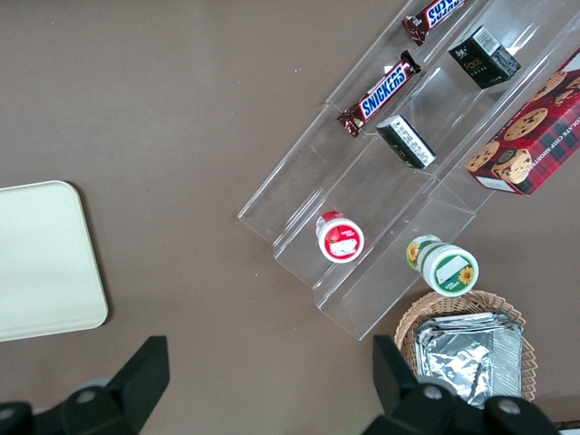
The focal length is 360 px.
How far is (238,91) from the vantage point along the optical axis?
56.1 cm

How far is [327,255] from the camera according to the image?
41.1cm

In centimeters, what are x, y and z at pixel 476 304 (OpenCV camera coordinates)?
(30.2, 15.1, 60.5)

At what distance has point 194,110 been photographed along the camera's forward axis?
56.3 centimetres

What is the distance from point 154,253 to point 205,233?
9.2 centimetres

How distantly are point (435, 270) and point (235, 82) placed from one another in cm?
39.9

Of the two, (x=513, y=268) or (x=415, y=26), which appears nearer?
(x=415, y=26)

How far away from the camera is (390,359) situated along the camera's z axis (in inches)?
4.66

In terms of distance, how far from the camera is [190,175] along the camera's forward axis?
0.58m

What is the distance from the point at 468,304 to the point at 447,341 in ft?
0.24

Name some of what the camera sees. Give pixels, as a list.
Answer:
- cream tray [40, 263]

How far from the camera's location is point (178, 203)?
1.930 feet

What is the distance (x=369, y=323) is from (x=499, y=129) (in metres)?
0.31

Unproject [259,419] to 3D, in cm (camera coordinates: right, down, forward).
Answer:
(-6.6, 37.5, 66.2)

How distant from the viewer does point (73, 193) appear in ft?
1.88

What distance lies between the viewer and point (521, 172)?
0.35m

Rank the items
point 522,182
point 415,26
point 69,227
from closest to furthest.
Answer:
1. point 522,182
2. point 415,26
3. point 69,227

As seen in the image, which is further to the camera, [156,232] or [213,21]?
[156,232]
